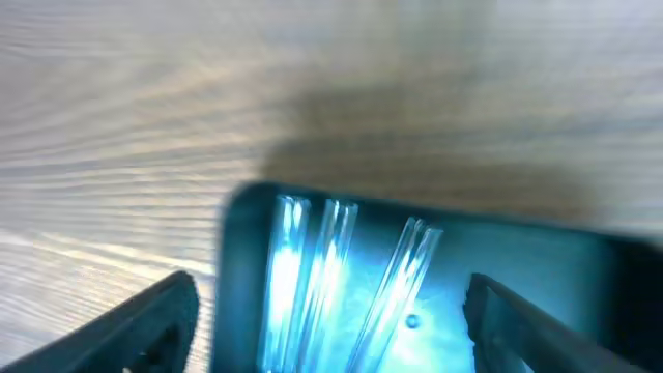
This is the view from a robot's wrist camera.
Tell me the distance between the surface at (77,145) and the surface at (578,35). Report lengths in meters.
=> 0.297 m
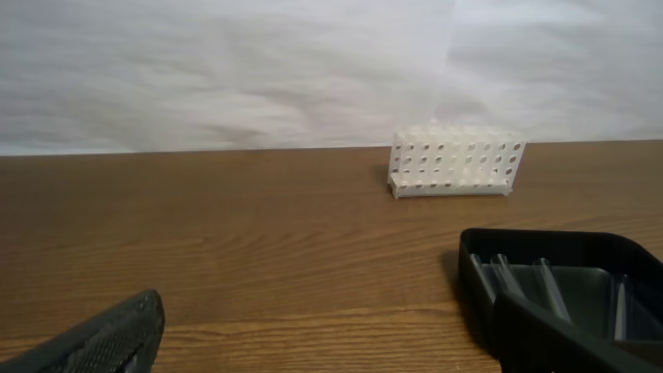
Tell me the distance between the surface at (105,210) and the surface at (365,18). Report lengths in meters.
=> 0.482 m
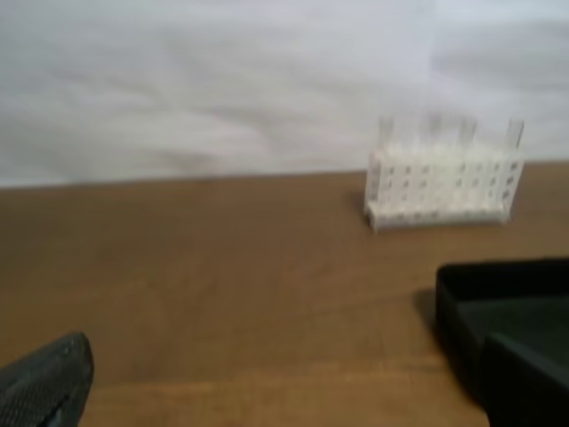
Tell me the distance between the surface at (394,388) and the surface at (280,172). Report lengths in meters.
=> 0.416 m
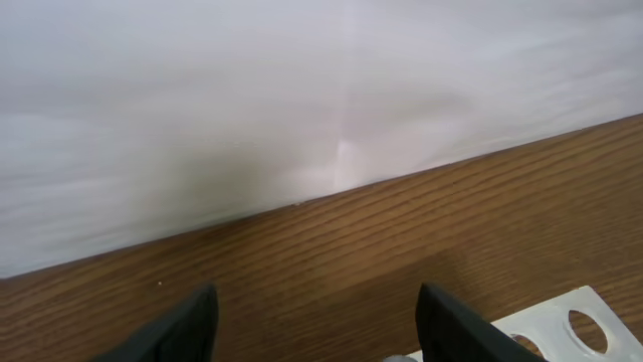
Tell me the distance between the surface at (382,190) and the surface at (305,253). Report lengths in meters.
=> 0.091 m
